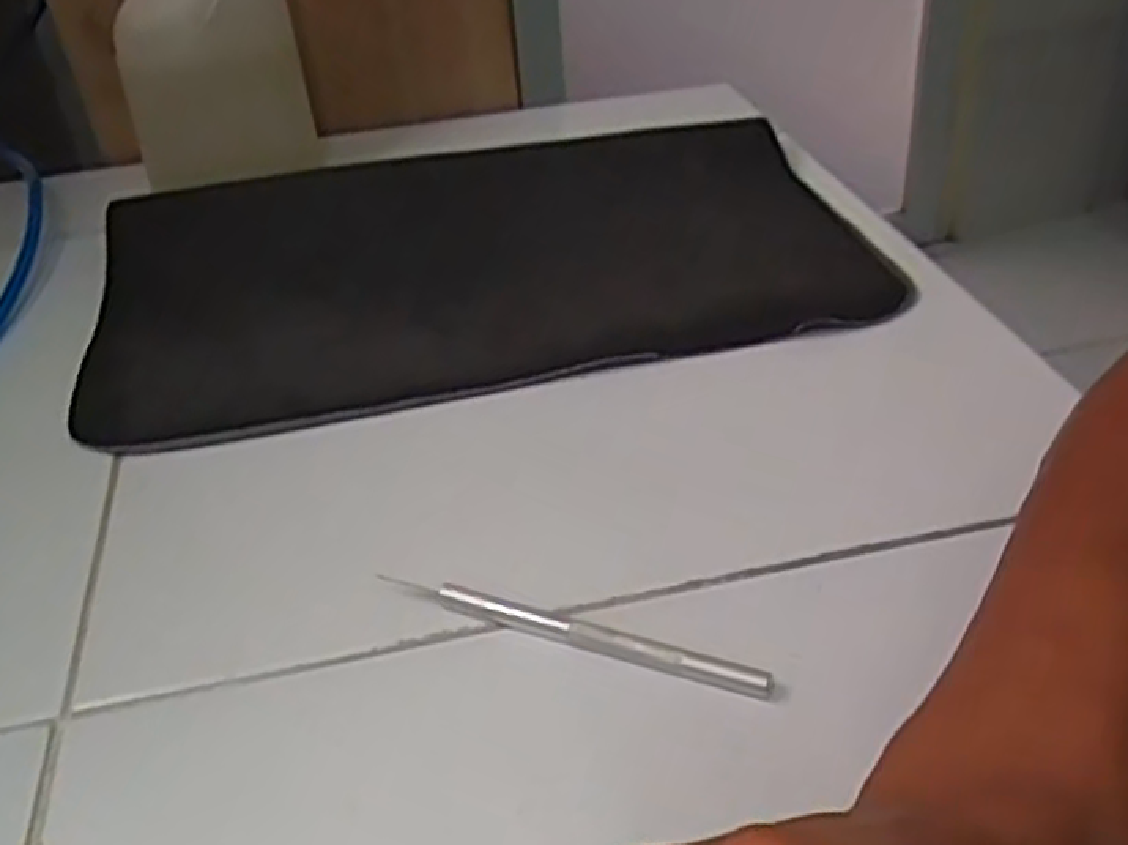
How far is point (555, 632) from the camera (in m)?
0.362
